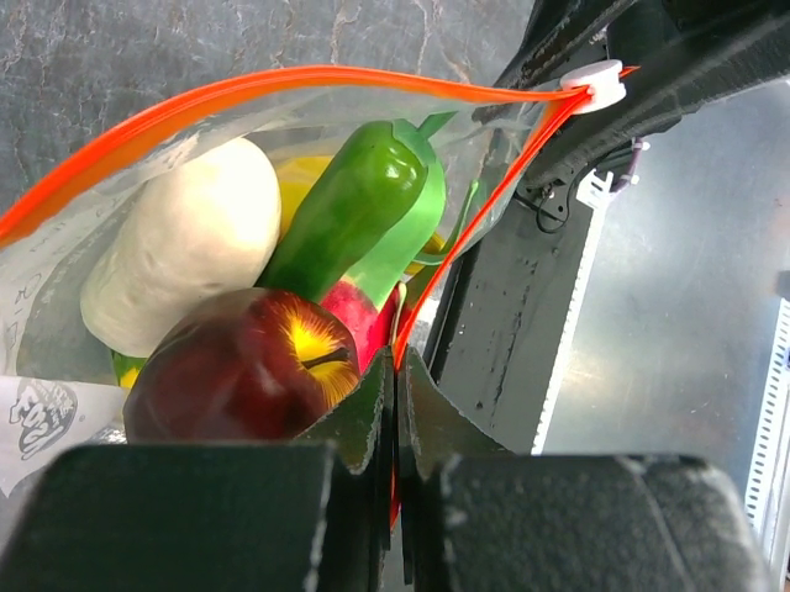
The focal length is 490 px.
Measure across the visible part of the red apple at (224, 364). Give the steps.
Actual size ≈ 6.7 cm
Edge pixels: (145, 365), (357, 363)
Apparent size = sqrt((357 - 145)^2 + (365 - 363)^2) = 212 px
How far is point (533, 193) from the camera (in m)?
0.438
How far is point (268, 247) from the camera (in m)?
0.172
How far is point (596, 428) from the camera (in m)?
0.475
